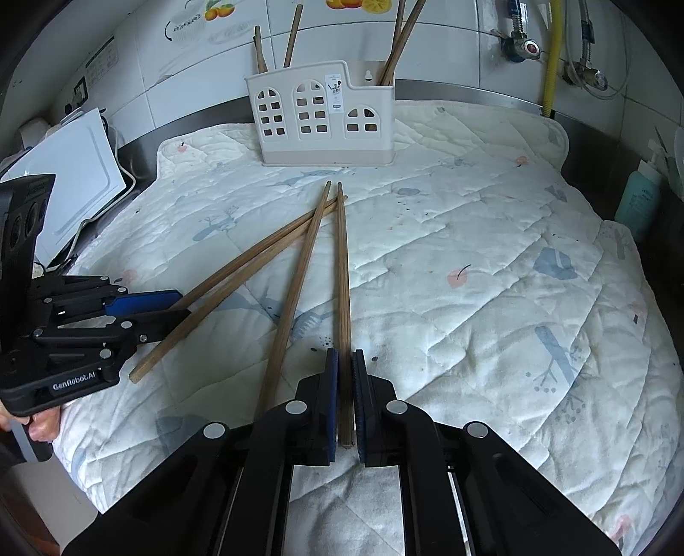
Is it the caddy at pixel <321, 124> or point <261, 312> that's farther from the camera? That would be the caddy at pixel <321, 124>.
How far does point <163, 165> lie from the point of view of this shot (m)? Point <163, 165> sits about 0.428 m away.
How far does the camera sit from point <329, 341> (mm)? Maybe 139 mm.
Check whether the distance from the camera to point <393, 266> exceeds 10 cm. yes
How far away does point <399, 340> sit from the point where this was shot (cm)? About 13.6 cm from the camera.
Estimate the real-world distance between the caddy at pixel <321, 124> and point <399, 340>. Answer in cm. Somewhere around 28.0 cm.
